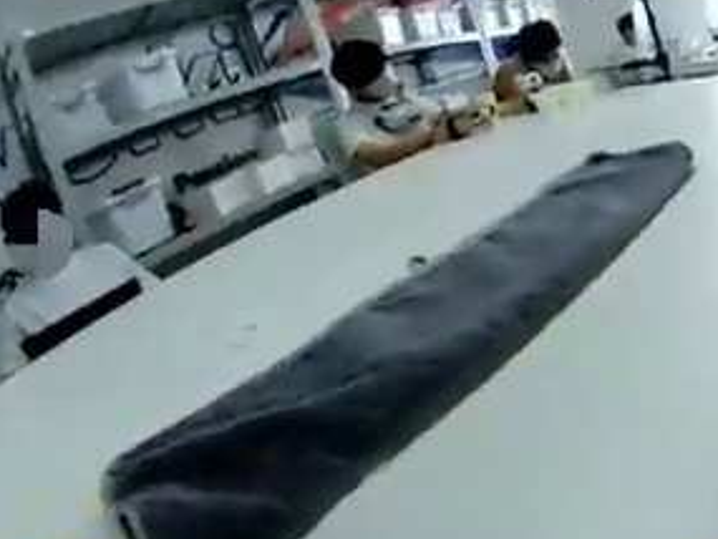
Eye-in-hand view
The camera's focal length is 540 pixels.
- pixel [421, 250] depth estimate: 0.65 metres.
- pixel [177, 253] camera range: 2.33 metres.
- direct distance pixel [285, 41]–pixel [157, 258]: 1.74 metres.
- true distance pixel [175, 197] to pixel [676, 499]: 2.73 metres.
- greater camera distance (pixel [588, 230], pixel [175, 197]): Pixel [175, 197].
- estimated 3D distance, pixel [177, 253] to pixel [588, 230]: 2.13 metres.
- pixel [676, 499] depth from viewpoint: 0.18 metres.
